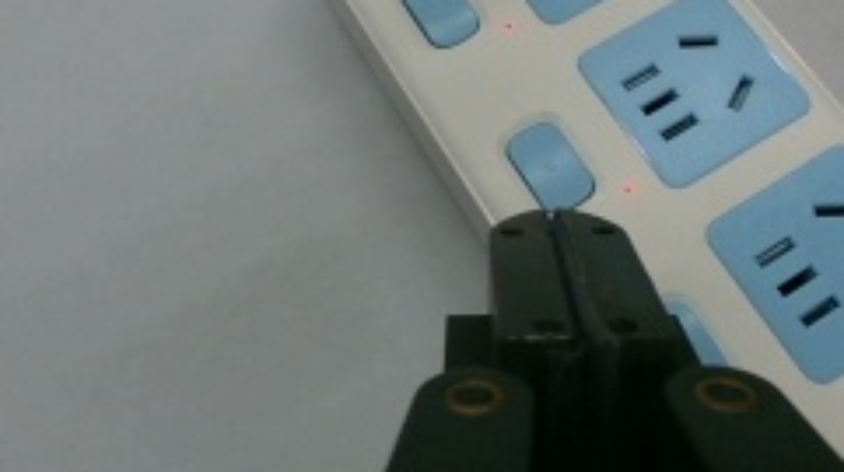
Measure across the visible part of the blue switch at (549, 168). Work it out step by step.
Real span ≈ 1.2 cm
Edge pixels: (526, 184), (575, 151)
Apparent span = √((575 - 526)² + (184 - 151)²) = 59 px
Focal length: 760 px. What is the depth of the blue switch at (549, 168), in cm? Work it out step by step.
Distance from the camera = focal length · real span / apparent span = 760 · 1.2 / 59 = 15.5 cm
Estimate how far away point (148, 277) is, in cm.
17.1
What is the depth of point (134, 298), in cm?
17.0
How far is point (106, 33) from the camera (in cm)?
19.3
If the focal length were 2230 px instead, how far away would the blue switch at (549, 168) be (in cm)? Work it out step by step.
Distance from the camera = focal length · real span / apparent span = 2230 · 1.2 / 59 = 45.4 cm
